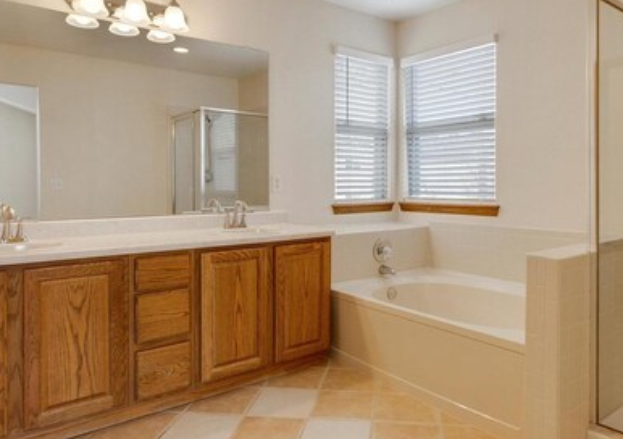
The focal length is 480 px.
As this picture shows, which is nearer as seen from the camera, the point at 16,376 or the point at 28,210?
the point at 16,376

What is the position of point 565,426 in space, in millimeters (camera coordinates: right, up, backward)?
(979, -798, -1744)

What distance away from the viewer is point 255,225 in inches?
132

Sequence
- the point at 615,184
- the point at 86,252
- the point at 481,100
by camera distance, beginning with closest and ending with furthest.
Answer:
1. the point at 615,184
2. the point at 86,252
3. the point at 481,100

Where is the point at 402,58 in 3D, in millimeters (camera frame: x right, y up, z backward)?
(790, 1366, -4051)

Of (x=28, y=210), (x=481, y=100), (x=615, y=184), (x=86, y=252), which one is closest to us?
(x=615, y=184)

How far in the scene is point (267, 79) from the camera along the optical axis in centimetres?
343

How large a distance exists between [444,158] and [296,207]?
125cm

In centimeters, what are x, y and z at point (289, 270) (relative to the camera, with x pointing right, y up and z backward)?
(-11, -29, -282)

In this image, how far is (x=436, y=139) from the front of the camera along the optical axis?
384cm

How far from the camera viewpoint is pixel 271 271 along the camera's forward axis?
2754mm

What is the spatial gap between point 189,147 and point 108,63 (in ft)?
2.02

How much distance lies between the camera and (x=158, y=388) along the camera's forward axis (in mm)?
2424

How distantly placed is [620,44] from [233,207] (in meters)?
2.34

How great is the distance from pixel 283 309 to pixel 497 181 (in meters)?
1.79

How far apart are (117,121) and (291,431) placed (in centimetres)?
193

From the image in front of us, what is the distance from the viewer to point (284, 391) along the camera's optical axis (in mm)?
2647

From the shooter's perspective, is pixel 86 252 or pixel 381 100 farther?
pixel 381 100

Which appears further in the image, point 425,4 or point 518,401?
point 425,4

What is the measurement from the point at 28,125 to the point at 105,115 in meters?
0.37

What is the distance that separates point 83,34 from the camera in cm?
281

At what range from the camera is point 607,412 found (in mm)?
1852

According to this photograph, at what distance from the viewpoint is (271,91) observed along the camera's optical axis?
347cm
